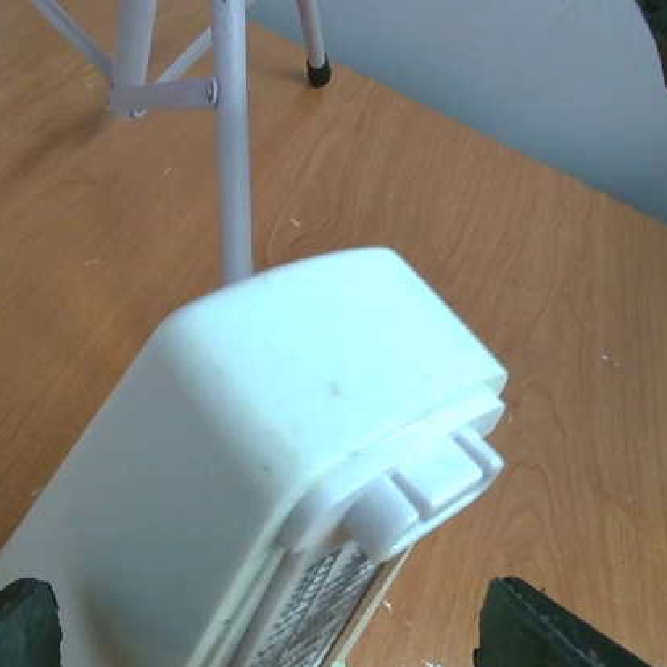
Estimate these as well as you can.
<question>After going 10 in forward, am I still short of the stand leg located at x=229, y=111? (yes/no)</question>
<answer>No</answer>
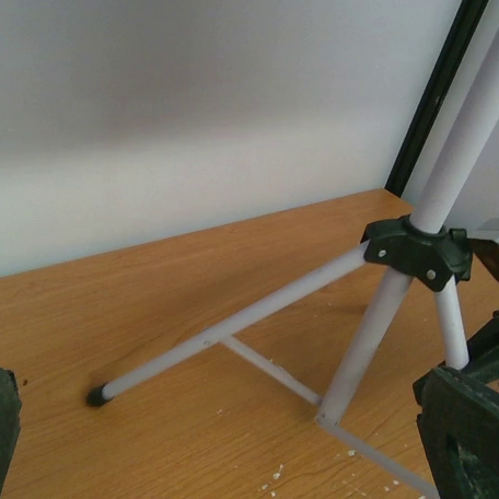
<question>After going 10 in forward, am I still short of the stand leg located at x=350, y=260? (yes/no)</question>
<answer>No</answer>
